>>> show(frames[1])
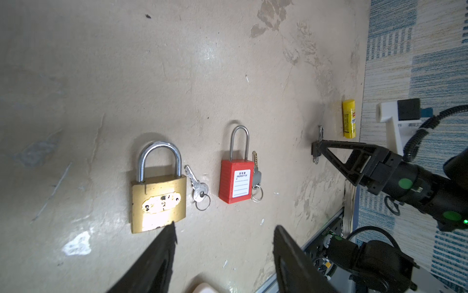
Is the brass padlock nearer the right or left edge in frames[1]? left
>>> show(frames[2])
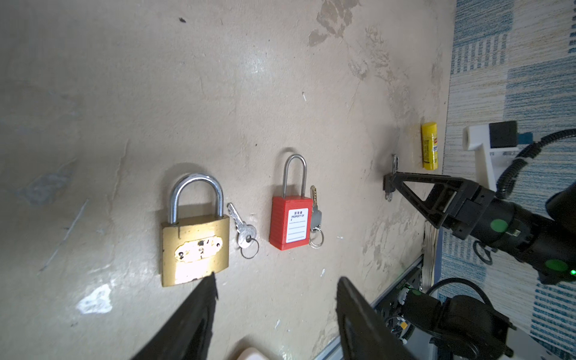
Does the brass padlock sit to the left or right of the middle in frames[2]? left
